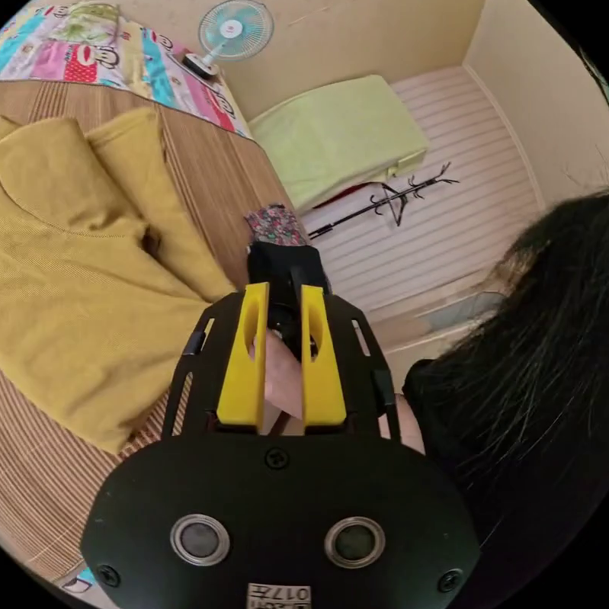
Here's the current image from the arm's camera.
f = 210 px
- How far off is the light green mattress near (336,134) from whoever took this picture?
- about 1.77 m
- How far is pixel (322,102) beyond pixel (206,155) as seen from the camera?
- about 1.04 m
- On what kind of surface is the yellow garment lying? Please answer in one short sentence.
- The yellow garment is lying on a brown striped mat.
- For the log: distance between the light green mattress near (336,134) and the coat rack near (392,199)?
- about 0.96 m
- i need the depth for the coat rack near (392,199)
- about 2.21 m
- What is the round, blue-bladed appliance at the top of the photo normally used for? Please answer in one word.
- Cooling
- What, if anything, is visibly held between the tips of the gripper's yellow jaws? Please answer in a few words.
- Nothing is visibly held.
